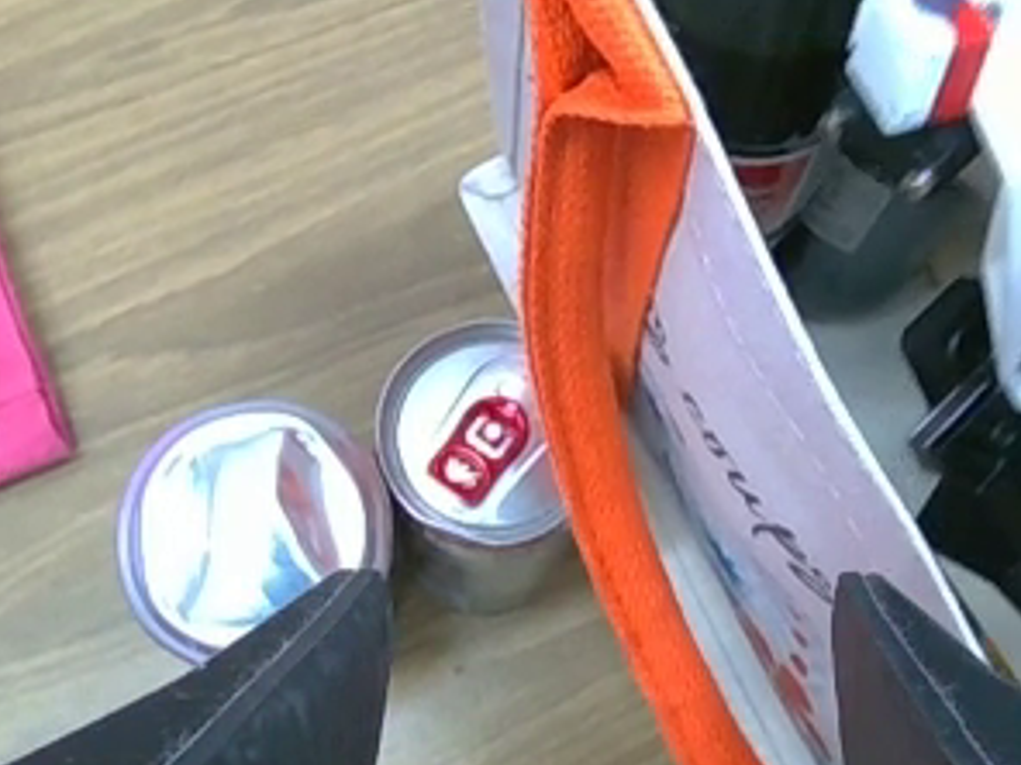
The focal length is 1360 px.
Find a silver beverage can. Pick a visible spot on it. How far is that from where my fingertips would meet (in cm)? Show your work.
Where the fingertips would meet: pixel (606, 603), depth ≈ 14.9 cm
Silver beverage can: pixel (253, 501), depth ≈ 27.1 cm
Forward = object depth − fingertip depth = 27.1 − 14.9 = 12.2 cm
Right of the fingertips ≈ -7.6 cm
Down from the fingertips ≈ -0.5 cm
Total distance = √(forward² + right² + down²) = √(12.2² + (-7.6)² + (-0.5)²) = 14.4 cm
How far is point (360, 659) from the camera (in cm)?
13.5
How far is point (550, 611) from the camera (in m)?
0.425
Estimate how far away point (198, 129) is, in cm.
44.5
